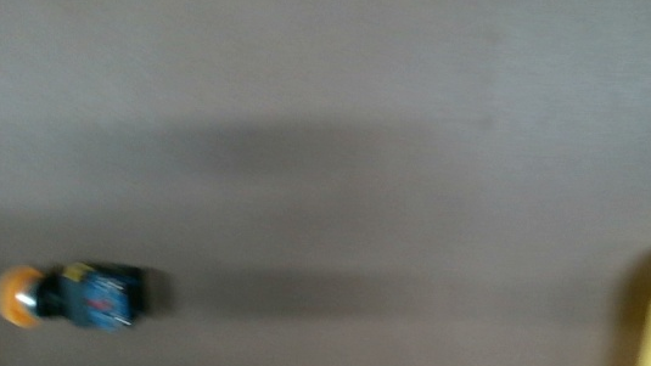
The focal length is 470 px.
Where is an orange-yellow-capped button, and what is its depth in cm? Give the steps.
Position in the image: (69, 294)
Edges: (71, 321), (73, 264)
Size in the image = √((73 − 71)² + (321 − 264)²) = 57 px
Physical size ≈ 3.7 cm
Depth = focal length × physical size ÷ size in the image = 470 × 3.7 ÷ 57 = 30.5 cm
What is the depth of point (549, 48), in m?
0.26
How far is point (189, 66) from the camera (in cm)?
28.0
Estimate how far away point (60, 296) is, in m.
0.30
